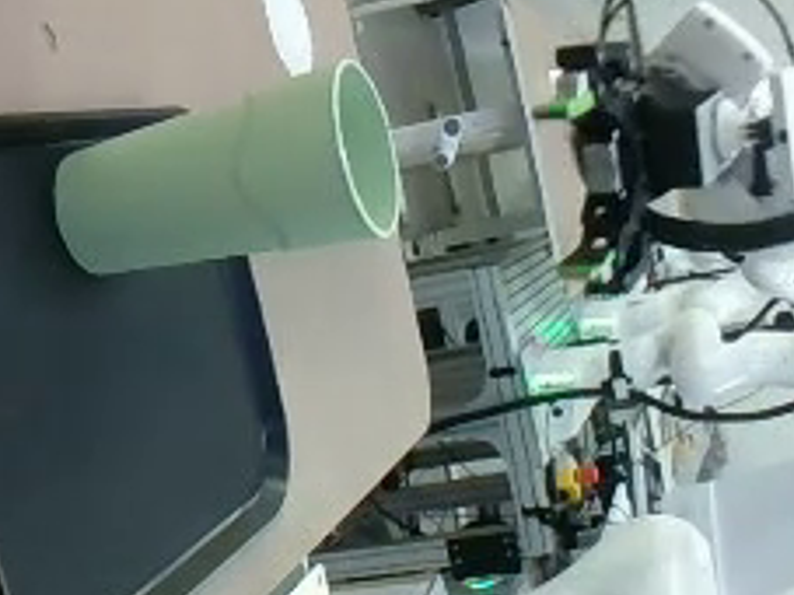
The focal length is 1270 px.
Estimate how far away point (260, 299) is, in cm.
85.7
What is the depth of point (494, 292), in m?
2.688
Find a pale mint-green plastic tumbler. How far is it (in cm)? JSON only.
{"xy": [281, 173], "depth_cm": 56.3}
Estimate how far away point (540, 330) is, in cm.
282.0
